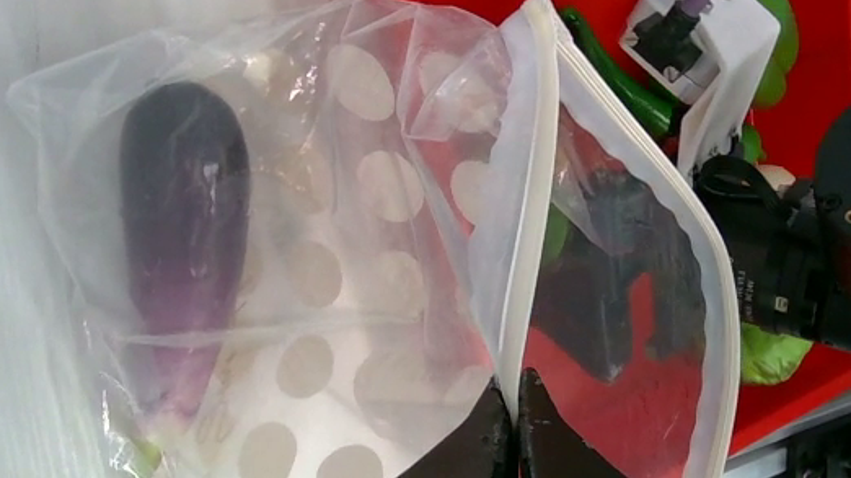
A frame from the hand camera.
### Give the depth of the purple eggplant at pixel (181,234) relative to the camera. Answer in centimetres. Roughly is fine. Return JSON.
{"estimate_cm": 27}

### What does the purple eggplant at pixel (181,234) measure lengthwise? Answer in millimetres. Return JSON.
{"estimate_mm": 146}

